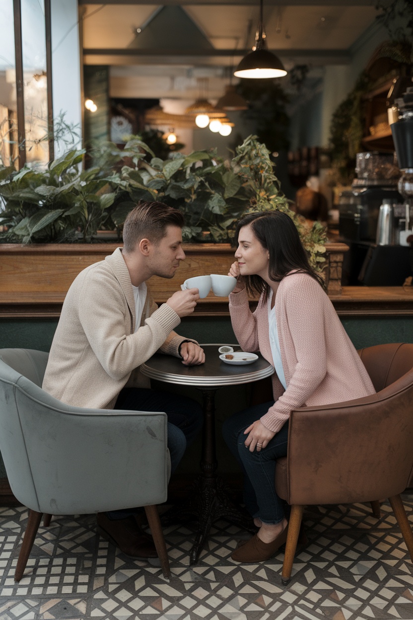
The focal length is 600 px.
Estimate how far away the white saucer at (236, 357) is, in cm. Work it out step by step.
Edge pixels: (219, 358), (258, 357)
Real span: about 14.7 cm
Span in pixels = sqrt((258 - 219)^2 + (358 - 357)^2) = 39 px
Depth = focal length * real span / span in pixels = 600 * 14.7 / 39 = 226.2 cm
